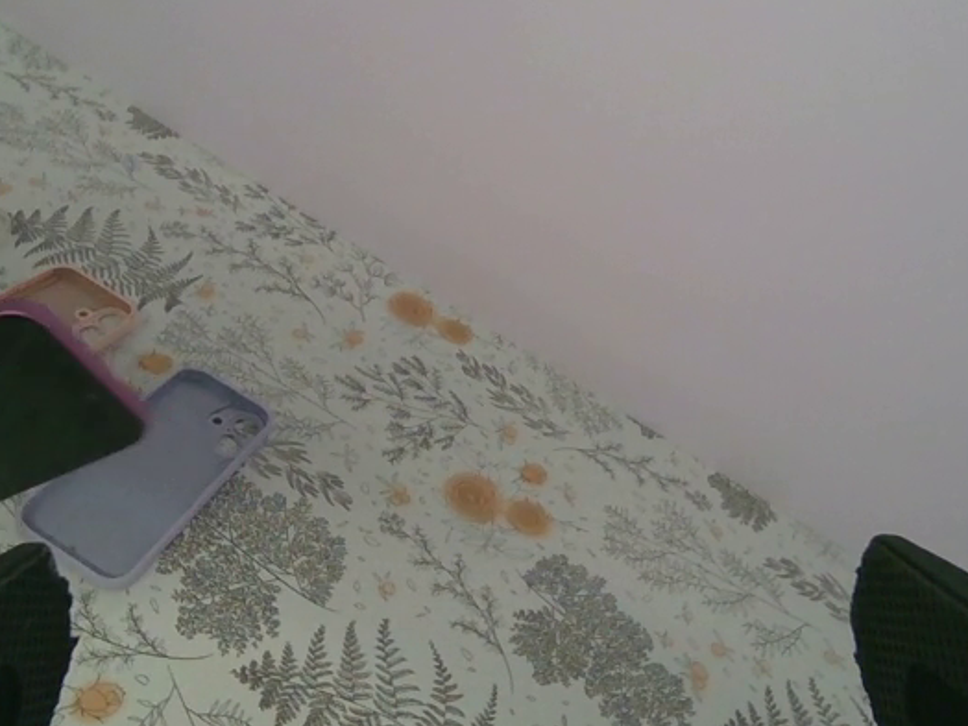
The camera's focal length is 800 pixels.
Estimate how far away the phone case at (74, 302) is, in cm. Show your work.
Physical size ≈ 7.9 cm
Opposite edges: (30, 279), (127, 331)
Apparent size = √((127 - 30)² + (331 - 279)²) = 110 px
Depth = focal length × physical size / apparent size = 800 × 7.9 / 110 = 57.5 cm
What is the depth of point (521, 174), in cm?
58.8
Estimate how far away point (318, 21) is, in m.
0.61
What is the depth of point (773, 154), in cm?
49.5
